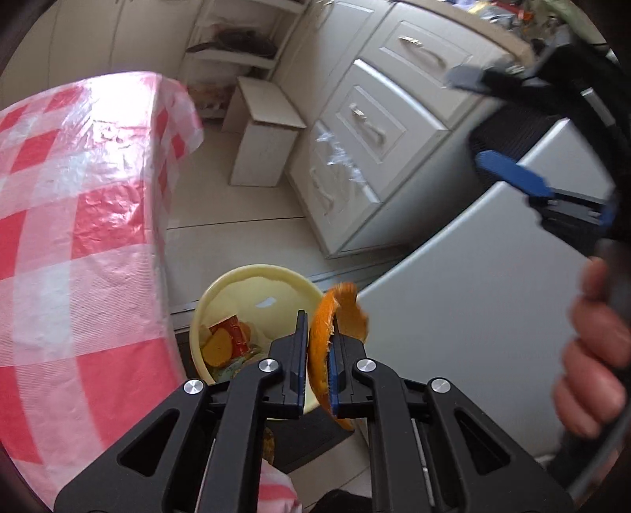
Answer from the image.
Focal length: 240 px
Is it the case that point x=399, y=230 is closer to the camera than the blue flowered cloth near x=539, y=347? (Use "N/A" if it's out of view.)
N/A

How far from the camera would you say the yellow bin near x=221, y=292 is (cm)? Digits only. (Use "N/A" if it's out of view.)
33

